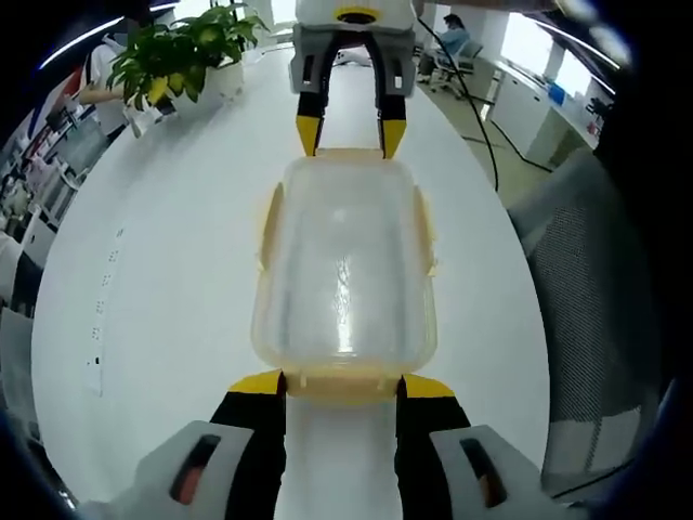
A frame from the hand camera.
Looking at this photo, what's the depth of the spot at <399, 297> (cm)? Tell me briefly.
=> Estimated at 17.7 cm.
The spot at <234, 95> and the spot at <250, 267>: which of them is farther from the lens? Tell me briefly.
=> That's the spot at <234, 95>.
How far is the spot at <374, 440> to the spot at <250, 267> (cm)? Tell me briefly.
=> 20.1 cm
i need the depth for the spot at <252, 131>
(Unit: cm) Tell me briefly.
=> 33.3 cm or so.
